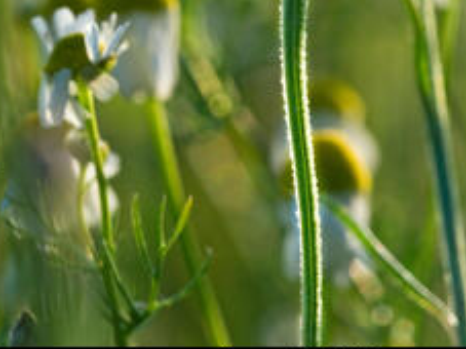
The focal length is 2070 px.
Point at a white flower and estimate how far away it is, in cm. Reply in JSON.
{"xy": [343, 191], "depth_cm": 25.6}
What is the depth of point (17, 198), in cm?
22.3
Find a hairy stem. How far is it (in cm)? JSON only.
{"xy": [298, 91], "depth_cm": 18.7}
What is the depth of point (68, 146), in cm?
23.4
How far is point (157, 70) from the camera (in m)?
0.241
